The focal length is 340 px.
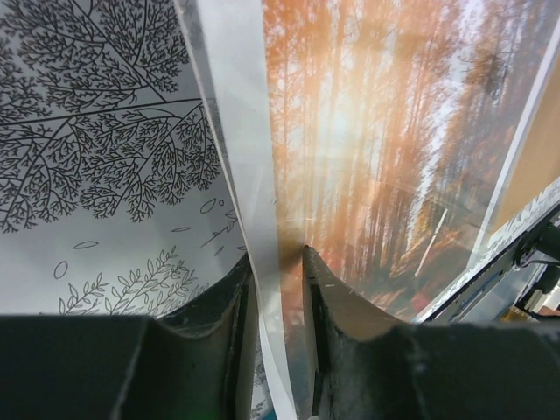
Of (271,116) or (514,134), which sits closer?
(271,116)

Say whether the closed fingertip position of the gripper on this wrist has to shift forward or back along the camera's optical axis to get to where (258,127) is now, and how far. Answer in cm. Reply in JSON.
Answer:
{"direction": "back", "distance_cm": 1.9}

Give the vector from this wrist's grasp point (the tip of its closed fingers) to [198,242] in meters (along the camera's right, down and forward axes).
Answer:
(-0.038, -0.005, 0.008)

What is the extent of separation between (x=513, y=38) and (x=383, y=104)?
5.10 inches

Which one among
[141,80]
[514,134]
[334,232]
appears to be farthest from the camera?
[514,134]

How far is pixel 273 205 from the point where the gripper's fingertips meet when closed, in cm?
2.3

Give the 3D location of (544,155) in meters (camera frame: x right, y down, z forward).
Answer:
(0.343, -0.074, 0.449)

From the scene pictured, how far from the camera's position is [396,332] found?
34 millimetres

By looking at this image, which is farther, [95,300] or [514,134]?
[514,134]

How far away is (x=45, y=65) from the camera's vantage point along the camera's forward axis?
92mm

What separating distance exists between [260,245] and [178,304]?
0.052 metres

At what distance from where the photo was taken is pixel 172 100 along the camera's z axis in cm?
11.8

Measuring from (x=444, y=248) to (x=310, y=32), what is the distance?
28.6cm

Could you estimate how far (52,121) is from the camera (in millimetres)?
99

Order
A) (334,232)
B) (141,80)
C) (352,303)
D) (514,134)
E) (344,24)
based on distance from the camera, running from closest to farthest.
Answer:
(352,303)
(141,80)
(344,24)
(334,232)
(514,134)

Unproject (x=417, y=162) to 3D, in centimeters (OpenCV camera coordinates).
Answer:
(8.5, -3.1, 21.8)

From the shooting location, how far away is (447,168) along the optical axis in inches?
10.02

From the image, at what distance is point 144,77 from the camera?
109 millimetres

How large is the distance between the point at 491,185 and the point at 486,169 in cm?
4.5

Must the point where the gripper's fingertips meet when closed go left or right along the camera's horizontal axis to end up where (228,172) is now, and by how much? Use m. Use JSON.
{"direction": "left", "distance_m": 0.020}

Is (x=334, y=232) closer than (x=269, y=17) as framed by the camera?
No

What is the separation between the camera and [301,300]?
0.197 metres

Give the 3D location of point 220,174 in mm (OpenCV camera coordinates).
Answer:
(-28, -15, 146)

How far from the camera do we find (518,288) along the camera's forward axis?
101.5 cm

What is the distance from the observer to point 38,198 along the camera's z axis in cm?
10.7

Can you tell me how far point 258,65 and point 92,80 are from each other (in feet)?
0.172

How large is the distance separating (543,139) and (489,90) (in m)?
0.238
